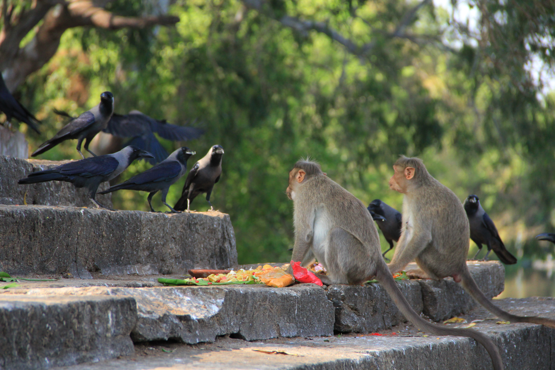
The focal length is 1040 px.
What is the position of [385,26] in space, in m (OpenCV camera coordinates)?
(3.77, -5.55, 36.34)

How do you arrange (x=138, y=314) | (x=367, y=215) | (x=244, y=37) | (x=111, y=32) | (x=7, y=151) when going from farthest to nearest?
(x=244, y=37)
(x=111, y=32)
(x=7, y=151)
(x=367, y=215)
(x=138, y=314)

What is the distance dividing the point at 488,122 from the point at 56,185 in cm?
2098

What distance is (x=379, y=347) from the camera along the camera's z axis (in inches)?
290

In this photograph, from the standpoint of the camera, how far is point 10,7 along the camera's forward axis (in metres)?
23.5

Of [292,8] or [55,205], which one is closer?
[55,205]

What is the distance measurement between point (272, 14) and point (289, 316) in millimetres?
19676

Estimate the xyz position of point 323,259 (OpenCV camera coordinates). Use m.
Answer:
(0.44, 0.72, 10.12)

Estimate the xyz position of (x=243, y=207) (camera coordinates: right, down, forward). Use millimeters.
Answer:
(-1015, 668, 30953)

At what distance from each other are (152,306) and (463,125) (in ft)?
88.4

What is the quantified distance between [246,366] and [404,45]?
111ft

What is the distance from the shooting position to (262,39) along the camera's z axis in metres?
30.7

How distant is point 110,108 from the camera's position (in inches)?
527

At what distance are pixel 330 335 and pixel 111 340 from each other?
145 inches

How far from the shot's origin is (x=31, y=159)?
1302cm

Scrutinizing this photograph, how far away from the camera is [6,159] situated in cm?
1070

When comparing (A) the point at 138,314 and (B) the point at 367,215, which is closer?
(A) the point at 138,314

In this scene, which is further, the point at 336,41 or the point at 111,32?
the point at 336,41

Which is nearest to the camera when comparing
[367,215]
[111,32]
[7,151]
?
[367,215]

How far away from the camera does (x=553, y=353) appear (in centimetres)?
1108

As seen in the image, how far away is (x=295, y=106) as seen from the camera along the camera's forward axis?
115 feet

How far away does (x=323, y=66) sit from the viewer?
122 feet

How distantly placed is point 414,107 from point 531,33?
1010 cm
